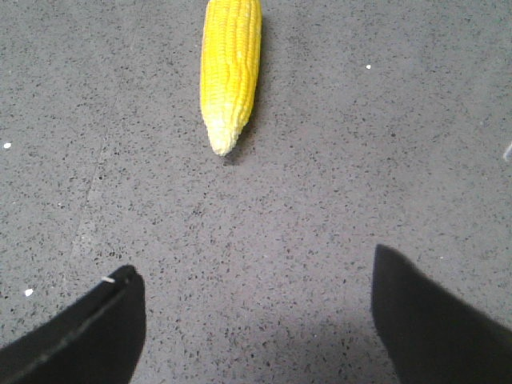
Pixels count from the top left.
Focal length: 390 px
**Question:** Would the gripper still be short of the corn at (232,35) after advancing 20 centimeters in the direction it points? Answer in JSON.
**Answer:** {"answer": true}

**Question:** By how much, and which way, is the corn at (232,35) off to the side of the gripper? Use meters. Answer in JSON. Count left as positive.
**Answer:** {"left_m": 0.022}

